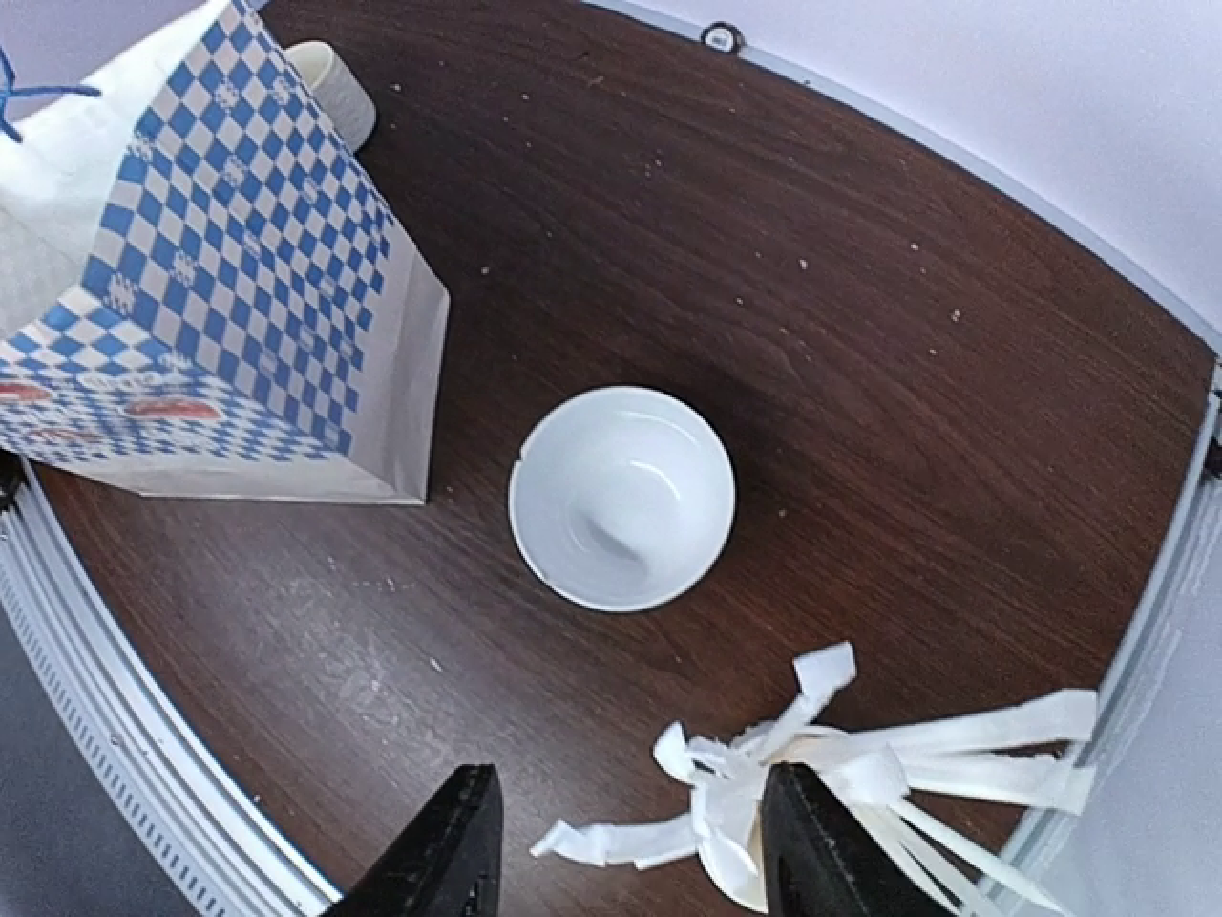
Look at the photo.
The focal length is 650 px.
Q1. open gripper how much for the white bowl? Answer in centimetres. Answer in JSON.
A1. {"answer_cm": 11.7}

